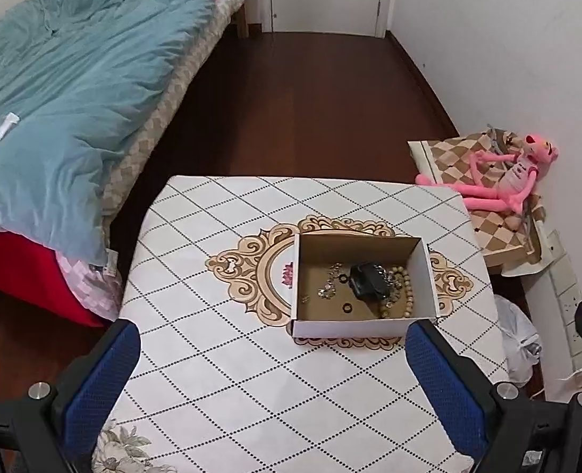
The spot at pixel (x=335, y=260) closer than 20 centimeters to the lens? nope
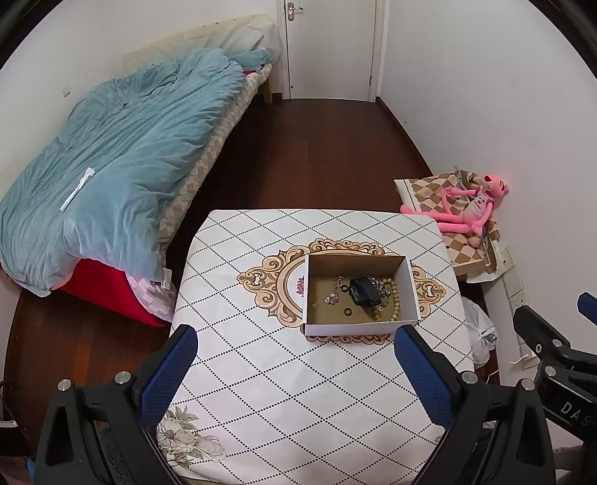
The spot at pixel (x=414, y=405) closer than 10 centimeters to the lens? nope
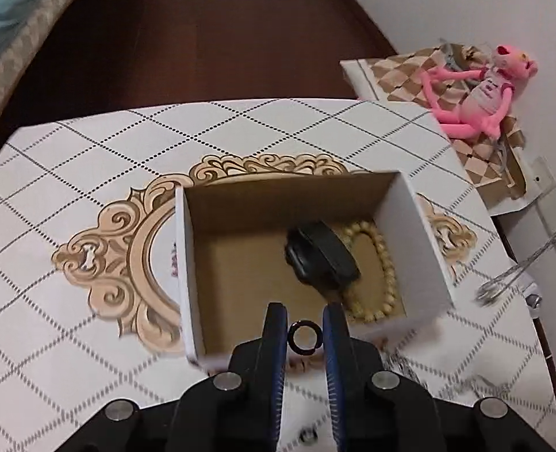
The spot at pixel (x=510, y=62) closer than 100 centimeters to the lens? yep
